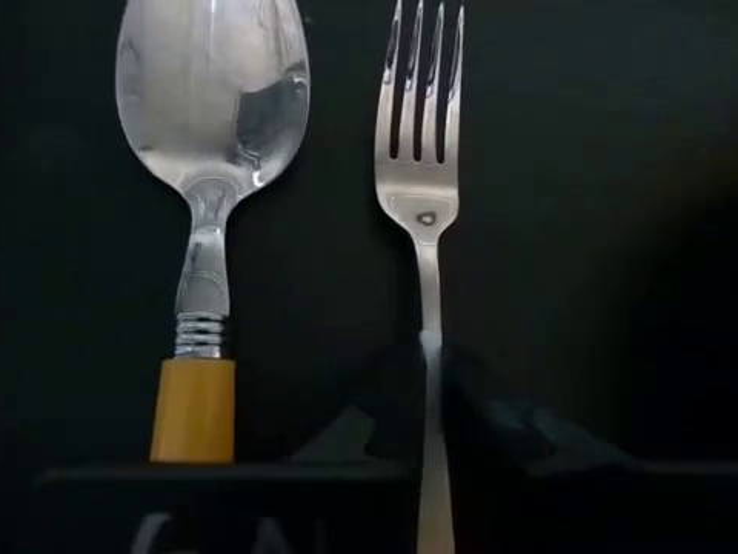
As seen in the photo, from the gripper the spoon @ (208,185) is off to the left.
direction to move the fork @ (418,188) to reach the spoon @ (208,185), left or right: left
